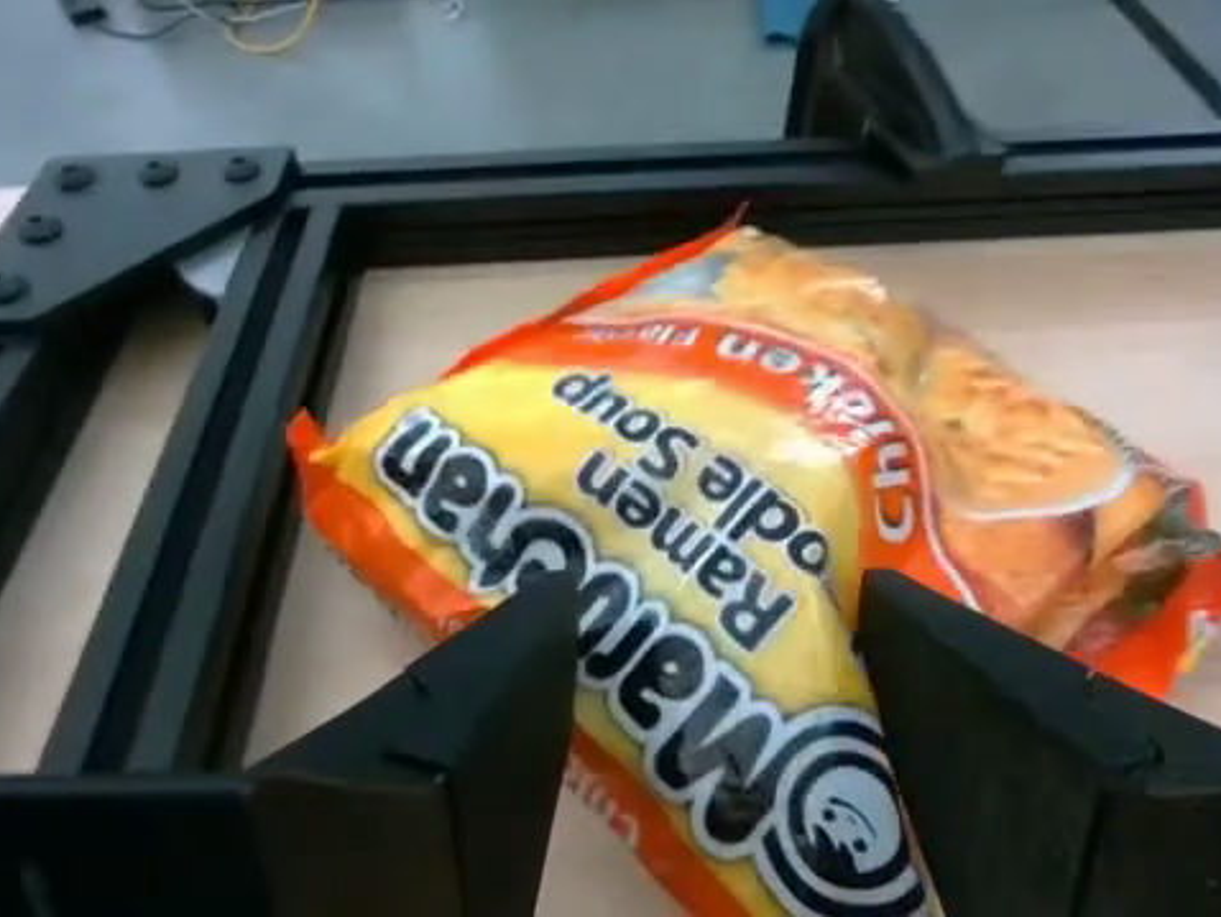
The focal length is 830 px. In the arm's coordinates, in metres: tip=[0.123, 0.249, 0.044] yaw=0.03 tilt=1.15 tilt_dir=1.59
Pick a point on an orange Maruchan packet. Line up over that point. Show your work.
Orange Maruchan packet: at (762, 484)
Where the gripper would land: (717, 606)
Error right in the picture ≈ 0.007 m
Error up in the picture ≈ 0.017 m
Picture right, in the arm's axes = (cos(yaw), sin(yaw)) = (cos(0.03), sin(0.03)) = (1.000, 0.030)
Picture up, in the arm's axes = (-sin(yaw), cos(yaw)) = (-0.030, 1.000)
Move = error right × picture right + error up × picture up = 0.007 × (1.000, 0.030) + 0.017 × (-0.030, 1.000) = (0.006, 0.017) m
New position = tip + move = (0.123, 0.249) + (0.006, 0.017) = (0.129, 0.266) m
Length of the move = √(0.006² + 0.017²) = 0.018 m
Already lined up (within 0.02 m)? 0.018 < 0.02, so yes
